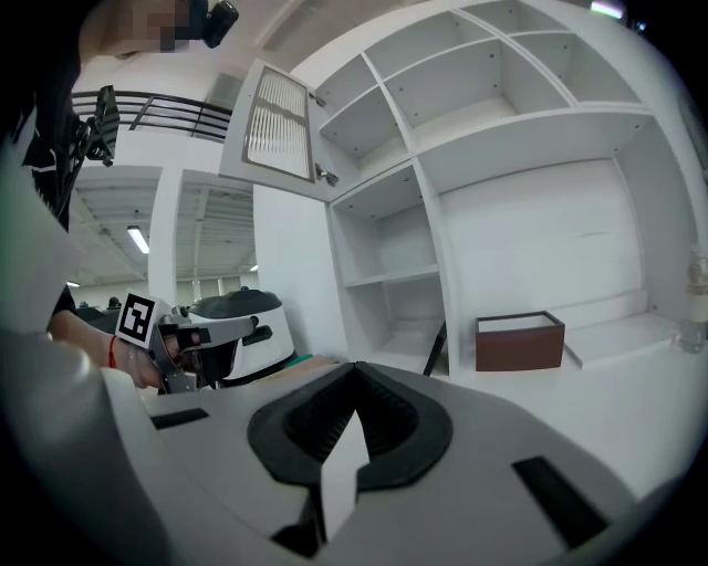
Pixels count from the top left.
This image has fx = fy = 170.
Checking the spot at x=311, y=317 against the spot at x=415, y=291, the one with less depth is the spot at x=415, y=291.
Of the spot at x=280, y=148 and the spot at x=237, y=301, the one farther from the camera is the spot at x=237, y=301.
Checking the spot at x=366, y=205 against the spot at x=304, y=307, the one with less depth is the spot at x=366, y=205.
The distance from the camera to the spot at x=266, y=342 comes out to 79.4 centimeters.
